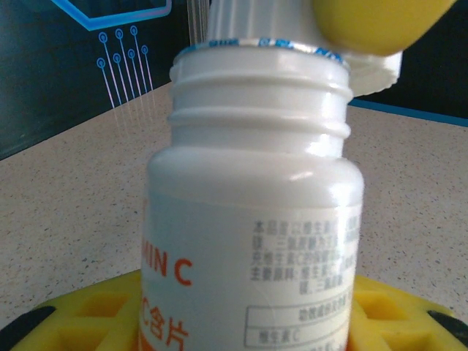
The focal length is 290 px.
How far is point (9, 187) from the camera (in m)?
0.359
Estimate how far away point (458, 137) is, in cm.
45.4
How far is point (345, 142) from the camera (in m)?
0.445
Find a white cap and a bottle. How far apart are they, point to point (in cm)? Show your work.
White cap: pixel (288, 20), depth ≈ 4.6 cm
Bottle: pixel (254, 200), depth ≈ 4.1 cm
Gap in the image plane ≈ 2.9 cm
Depth gap = 4.6 − 4.1 = 0.5 cm
Total distance = √(gap in the image plane² + depth gap²) = √(2.9² + 0.5²) = 2.9 cm
